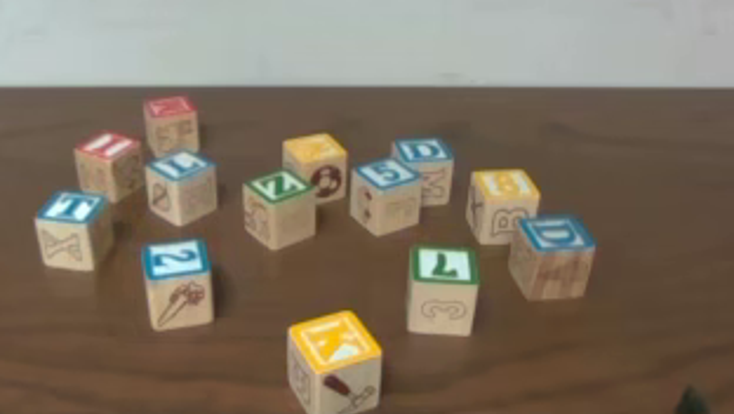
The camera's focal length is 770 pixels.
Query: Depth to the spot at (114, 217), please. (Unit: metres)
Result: 0.436m, roughly.
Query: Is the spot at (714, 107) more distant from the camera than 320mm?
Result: yes
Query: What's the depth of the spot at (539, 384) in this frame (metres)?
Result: Approximately 0.344m.
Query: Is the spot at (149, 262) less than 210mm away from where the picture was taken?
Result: no
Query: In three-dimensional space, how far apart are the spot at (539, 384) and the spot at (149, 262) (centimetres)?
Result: ~18.5cm
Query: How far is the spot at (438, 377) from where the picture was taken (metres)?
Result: It's 0.342m away.
